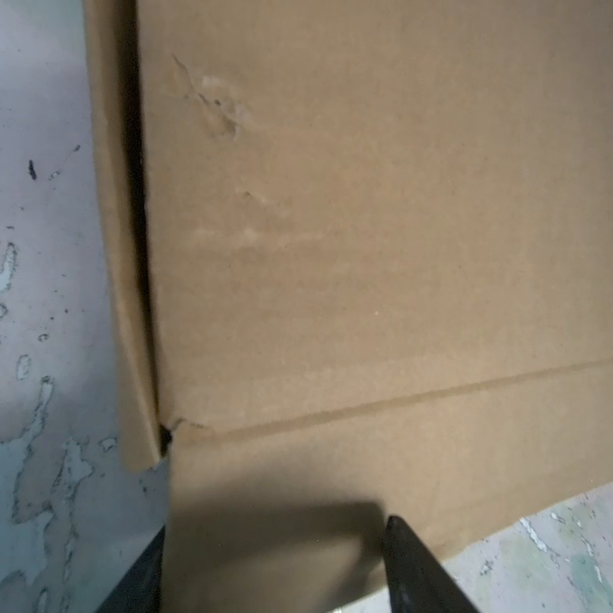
How far is the box at [421, 284] displaced sideways from the gripper fingers?
a) right: 4.0 cm b) left: 4.0 cm
a) right: 4.0 cm
remaining end effector advance to the box at [421, 284]?
a) 3.1 cm b) 2.1 cm
a) 3.1 cm
